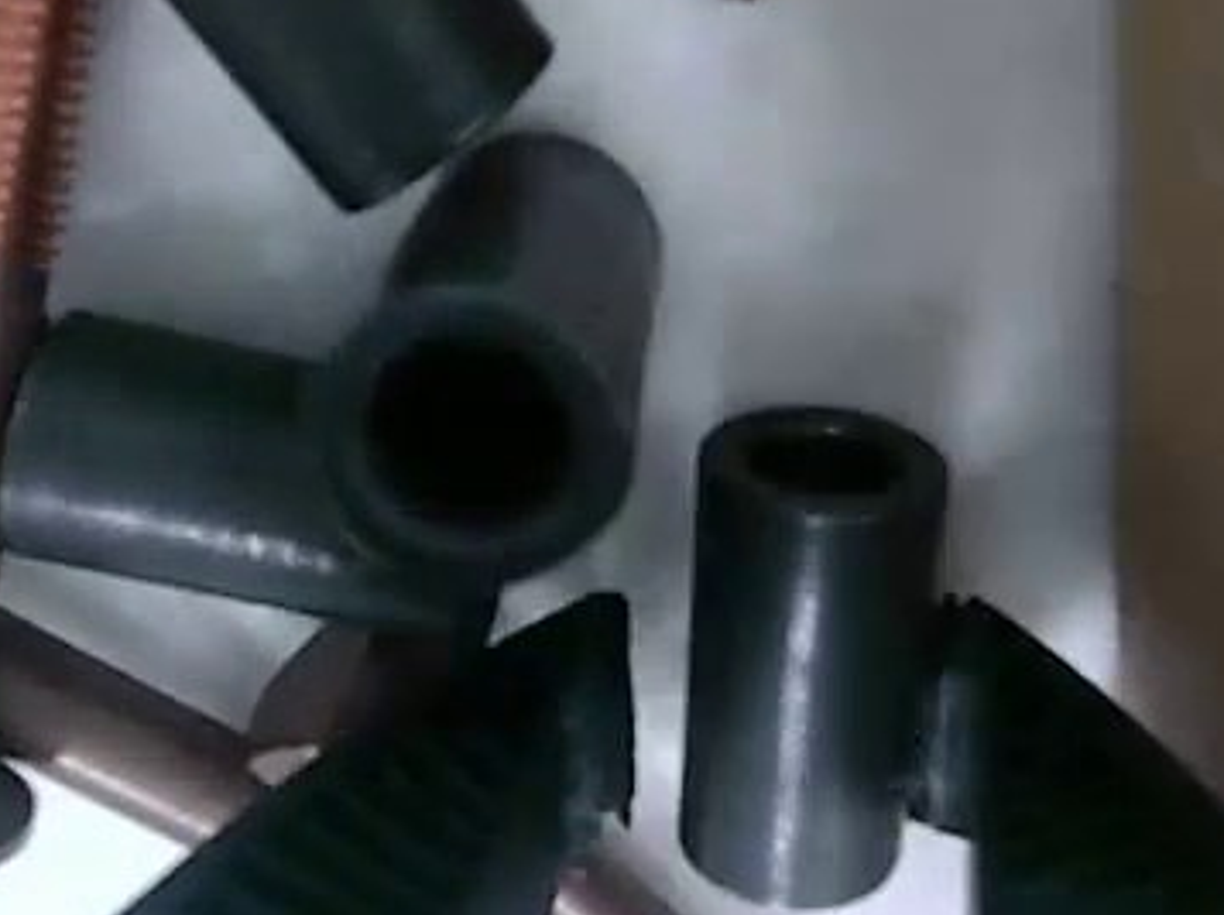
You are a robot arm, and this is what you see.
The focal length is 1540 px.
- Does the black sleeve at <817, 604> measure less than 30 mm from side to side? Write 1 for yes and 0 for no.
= 1
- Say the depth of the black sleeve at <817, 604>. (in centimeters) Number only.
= 10.6
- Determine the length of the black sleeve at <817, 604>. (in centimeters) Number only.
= 3.6
